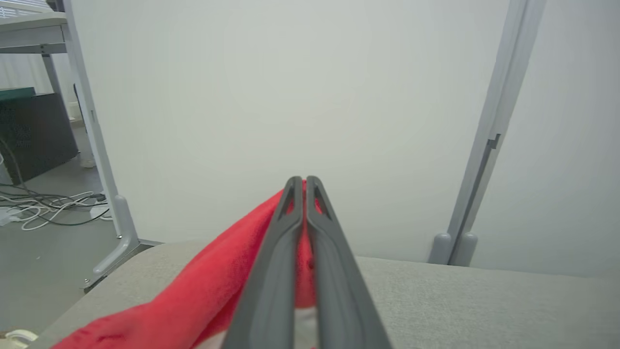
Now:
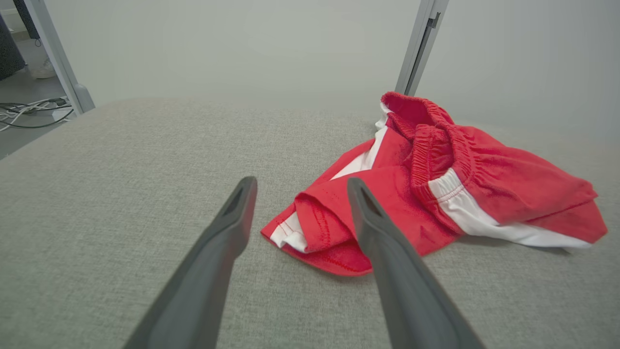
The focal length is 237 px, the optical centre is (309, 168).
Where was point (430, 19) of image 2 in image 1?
[490, 140]
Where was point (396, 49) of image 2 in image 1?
[452, 172]
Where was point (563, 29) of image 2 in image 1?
out of view
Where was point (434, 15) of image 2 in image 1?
[494, 136]
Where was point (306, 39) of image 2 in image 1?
[352, 163]
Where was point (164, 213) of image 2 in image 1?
out of view
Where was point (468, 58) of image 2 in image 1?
[535, 179]
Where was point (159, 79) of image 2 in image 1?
[198, 196]
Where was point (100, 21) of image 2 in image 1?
[148, 143]
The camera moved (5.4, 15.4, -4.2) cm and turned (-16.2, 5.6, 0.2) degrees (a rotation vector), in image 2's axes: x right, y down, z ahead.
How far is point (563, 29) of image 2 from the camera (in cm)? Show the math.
Match in image 1: out of view, so can't triangulate
Depth: about 53.3 cm
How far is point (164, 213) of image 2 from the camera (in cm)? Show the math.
Match in image 1: out of view, so can't triangulate
Depth: about 18.9 cm
